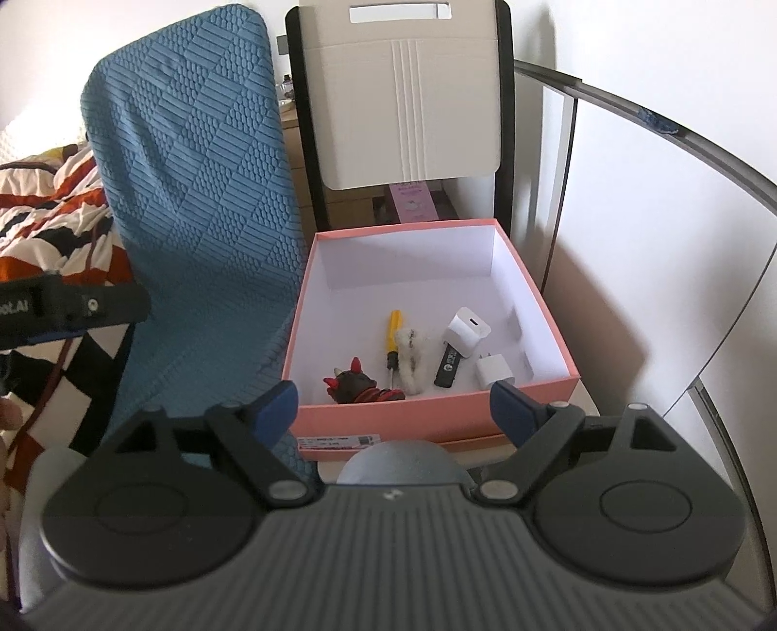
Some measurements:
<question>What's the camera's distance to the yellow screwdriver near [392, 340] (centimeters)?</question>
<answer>51.2 centimeters</answer>
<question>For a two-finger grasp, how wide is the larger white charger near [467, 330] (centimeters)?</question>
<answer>4.7 centimeters</answer>
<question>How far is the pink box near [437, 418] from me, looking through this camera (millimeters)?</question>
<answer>339 millimeters</answer>
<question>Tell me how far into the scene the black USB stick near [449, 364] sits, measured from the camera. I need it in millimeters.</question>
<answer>466 millimeters</answer>
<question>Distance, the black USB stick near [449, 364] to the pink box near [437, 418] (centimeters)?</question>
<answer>13.4 centimeters</answer>
